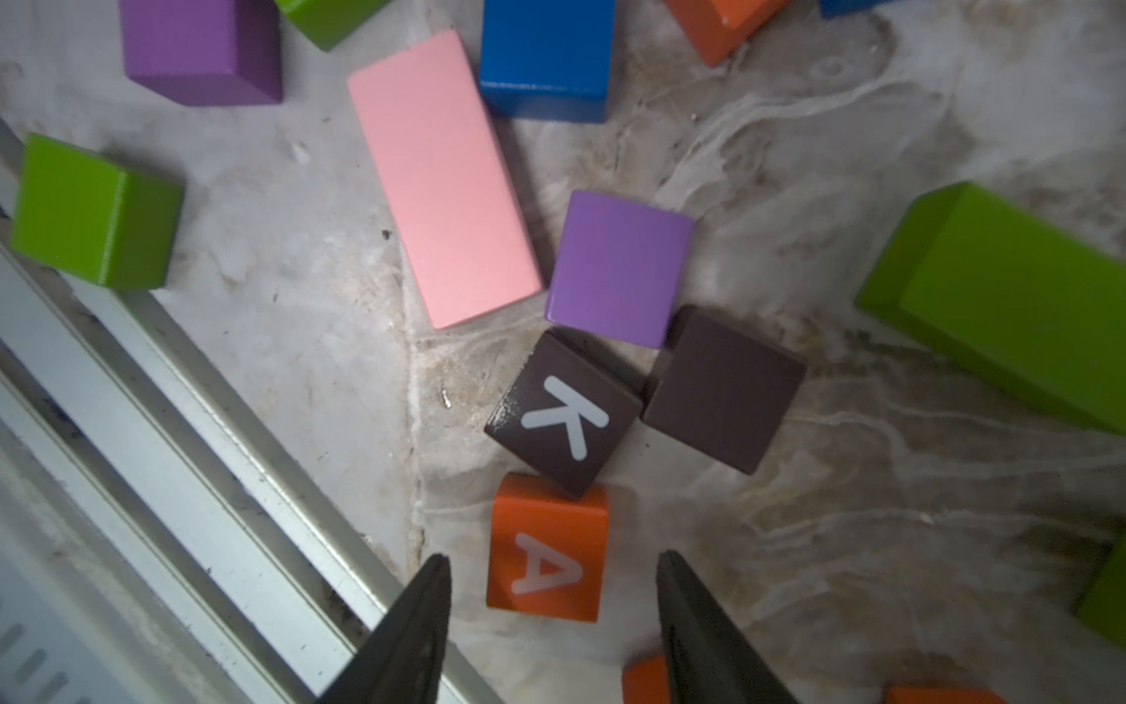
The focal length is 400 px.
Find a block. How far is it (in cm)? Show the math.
Pixel: (424, 121)
Edge pixels: (387, 200), (502, 160)
Span in the image = √((502 - 387)² + (200 - 160)²) = 122 px
True span ≈ 2.9 cm
Depth = focal length × true span / span in the image = 400 × 2.9 / 122 = 9.5 cm
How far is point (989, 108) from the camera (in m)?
0.096
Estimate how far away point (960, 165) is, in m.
0.098
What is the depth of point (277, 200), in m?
0.112
